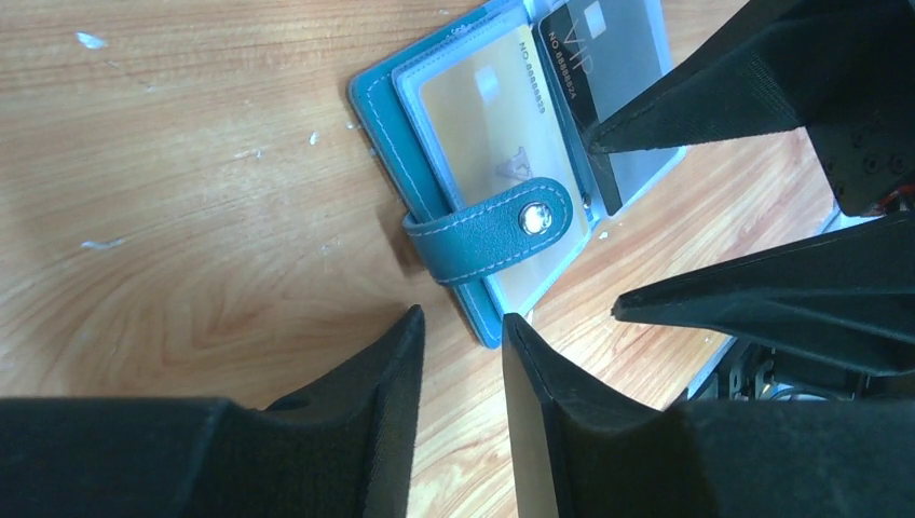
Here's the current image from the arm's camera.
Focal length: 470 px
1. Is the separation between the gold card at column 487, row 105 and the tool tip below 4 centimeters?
No
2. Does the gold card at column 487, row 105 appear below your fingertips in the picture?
No
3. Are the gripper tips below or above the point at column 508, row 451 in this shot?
Above
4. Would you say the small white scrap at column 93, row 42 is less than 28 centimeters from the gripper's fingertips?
Yes
